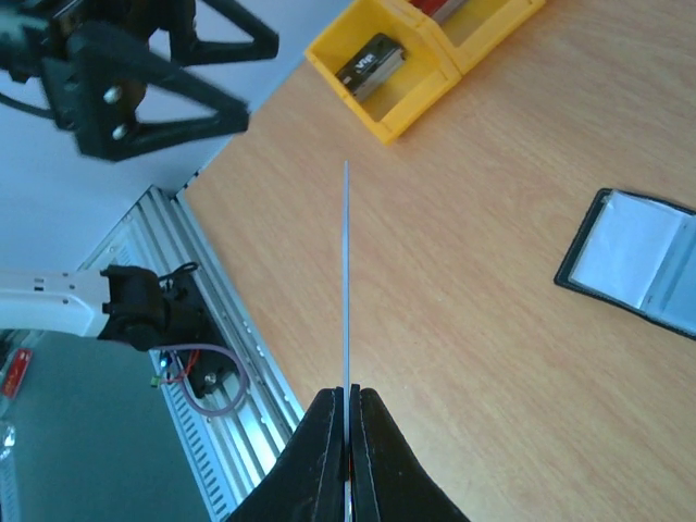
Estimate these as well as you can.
I'd like the distance from the camera to the point at (579,455).
Looks like 352 mm.

Out of the point at (411,211) and the point at (153,412), which is closer in?
That's the point at (411,211).

camera distance: the point at (617,107) less than the point at (98,377)? Answer yes or no.
Yes.

Tell me how far into the scene the point at (400,402) sits, measured from the camera.
I'd estimate 439 mm.

How far off is the point at (323,54) from whoever took this picture?
The camera is 587 mm from the point at (323,54).

Using depth, how far is the point at (617,107) from the point at (98,377)?
It's about 792 mm.

